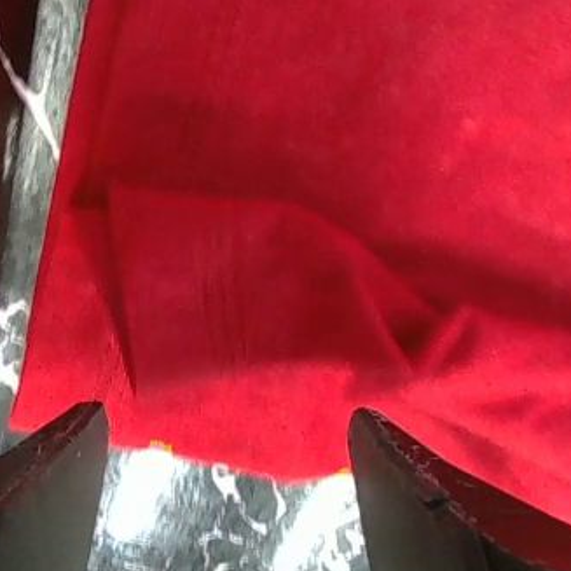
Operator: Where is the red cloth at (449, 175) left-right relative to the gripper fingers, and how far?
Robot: That's 0.05 meters right.
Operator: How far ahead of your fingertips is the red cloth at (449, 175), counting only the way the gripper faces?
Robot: Still 0.04 meters.
